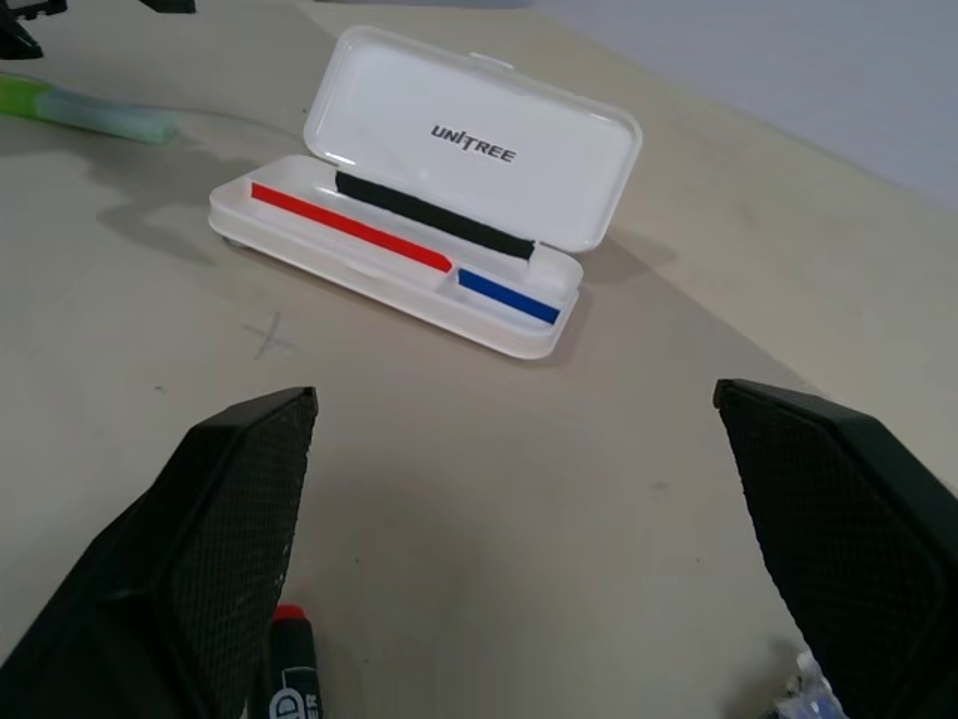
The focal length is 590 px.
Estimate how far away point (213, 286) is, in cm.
27.9
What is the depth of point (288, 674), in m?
0.15
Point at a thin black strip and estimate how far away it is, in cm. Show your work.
Location: (364, 190)
Edges: (336, 179), (532, 253)
Apparent size = sqrt((532 - 336)^2 + (253 - 179)^2) = 210 px
True size: about 12.0 cm
Depth = focal length * true size / apparent size = 590 * 12.0 / 210 = 33.7 cm
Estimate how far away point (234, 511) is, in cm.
6.8
